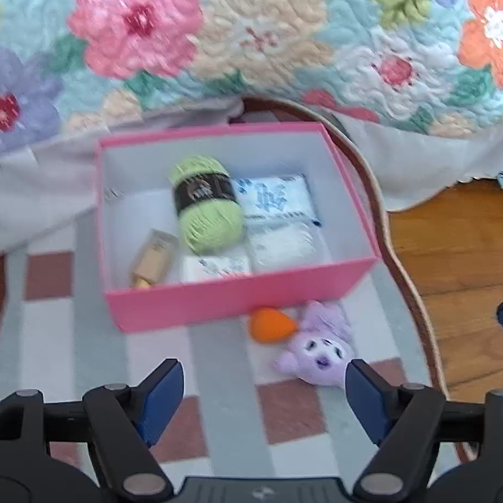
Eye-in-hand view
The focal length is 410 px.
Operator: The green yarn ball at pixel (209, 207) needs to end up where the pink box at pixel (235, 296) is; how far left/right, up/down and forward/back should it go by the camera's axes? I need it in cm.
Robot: right 3.3 cm / down 10.1 cm / back 4.1 cm
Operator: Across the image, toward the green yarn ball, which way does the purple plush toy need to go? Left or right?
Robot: left
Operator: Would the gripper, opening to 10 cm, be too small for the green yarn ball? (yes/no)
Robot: no
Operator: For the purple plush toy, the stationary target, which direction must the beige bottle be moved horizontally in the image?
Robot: right
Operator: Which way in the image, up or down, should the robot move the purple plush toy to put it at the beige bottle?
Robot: up
